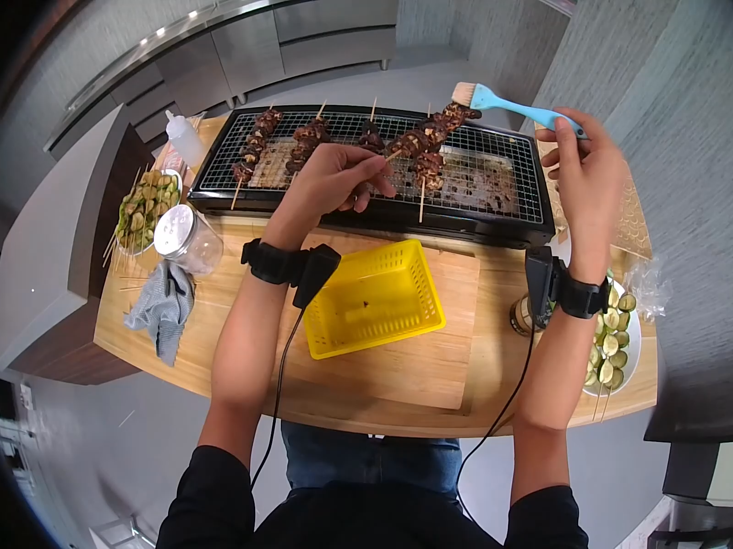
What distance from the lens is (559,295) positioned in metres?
0.22

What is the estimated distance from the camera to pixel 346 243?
0.41 meters

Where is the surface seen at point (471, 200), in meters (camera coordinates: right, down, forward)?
(0.172, -0.124, 0.432)

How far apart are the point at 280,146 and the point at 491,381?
0.55 meters

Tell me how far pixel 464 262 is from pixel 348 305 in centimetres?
17.8

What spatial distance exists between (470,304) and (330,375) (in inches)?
8.35

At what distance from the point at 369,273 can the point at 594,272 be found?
0.27 metres

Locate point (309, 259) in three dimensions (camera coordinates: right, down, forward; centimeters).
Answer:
(-5.8, -1.5, 28.1)

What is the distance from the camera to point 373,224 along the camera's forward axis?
429 mm

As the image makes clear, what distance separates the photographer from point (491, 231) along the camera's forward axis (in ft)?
1.38

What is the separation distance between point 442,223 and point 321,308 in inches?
8.79

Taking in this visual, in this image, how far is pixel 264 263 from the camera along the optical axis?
0.26 metres

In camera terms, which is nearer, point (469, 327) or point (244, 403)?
point (244, 403)

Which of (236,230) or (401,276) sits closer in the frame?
(401,276)

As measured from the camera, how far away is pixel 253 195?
0.40m

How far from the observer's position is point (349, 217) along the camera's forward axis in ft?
1.42

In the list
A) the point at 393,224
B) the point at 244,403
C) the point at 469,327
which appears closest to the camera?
the point at 244,403

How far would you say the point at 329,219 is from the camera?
0.43 metres

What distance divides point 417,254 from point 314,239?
0.517 feet

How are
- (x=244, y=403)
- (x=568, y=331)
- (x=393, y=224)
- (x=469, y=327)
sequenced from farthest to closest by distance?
(x=393, y=224), (x=469, y=327), (x=244, y=403), (x=568, y=331)

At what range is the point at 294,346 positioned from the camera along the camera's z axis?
14.37 inches

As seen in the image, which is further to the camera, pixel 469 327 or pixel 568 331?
pixel 469 327

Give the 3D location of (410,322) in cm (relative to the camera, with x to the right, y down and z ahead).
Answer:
(5.7, 6.3, 36.4)
